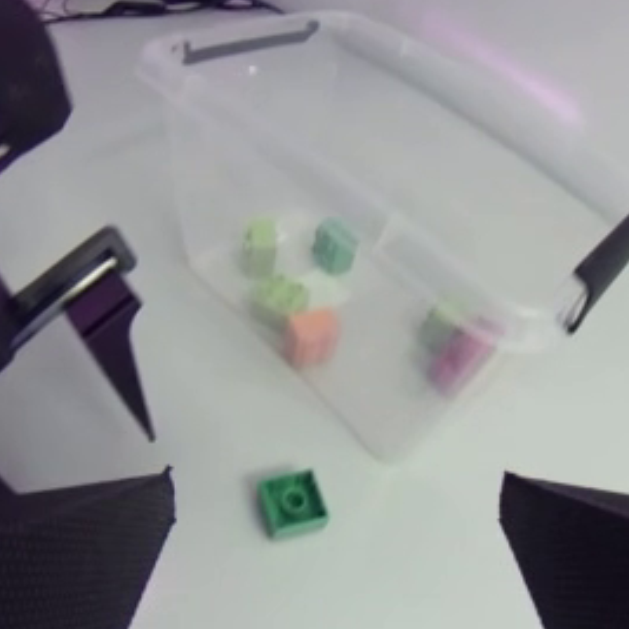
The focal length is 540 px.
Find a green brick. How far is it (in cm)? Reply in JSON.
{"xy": [295, 510], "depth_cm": 28.3}
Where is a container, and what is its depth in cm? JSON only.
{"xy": [382, 151], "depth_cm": 39.9}
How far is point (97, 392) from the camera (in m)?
0.32
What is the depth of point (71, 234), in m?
0.41
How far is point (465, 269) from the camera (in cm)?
18.6
